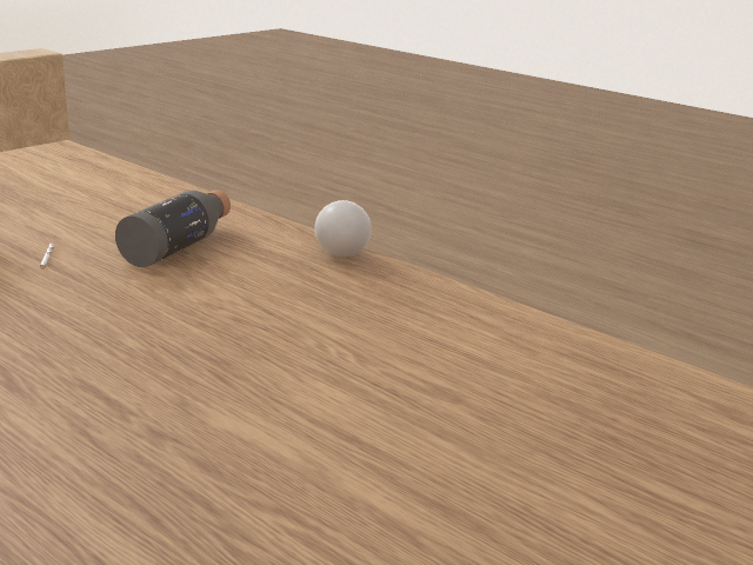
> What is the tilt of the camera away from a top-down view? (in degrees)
68 degrees
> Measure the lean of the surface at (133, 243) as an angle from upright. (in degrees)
0 degrees
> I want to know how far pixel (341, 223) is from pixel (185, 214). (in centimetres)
15.9 centimeters
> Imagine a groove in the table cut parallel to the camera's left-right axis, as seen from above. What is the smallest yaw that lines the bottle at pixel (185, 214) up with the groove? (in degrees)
64 degrees
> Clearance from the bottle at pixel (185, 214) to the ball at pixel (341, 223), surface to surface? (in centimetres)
10.8 centimeters
